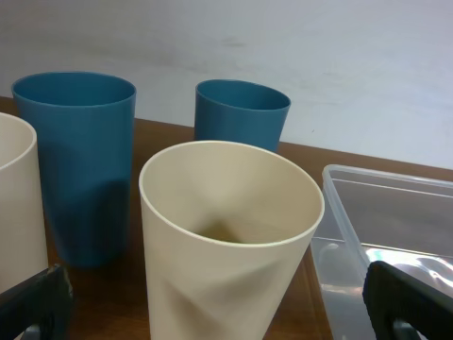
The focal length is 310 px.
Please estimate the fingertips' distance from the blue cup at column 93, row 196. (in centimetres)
Approximately 18.9 centimetres
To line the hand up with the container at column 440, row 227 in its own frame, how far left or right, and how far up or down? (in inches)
Right 10.3 inches; down 5.8 inches
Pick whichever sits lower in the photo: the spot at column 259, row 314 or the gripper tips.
The spot at column 259, row 314
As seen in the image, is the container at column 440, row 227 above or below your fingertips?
Above
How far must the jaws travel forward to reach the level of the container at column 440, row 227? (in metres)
Approximately 0.226 metres
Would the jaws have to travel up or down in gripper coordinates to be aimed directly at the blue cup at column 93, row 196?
Down
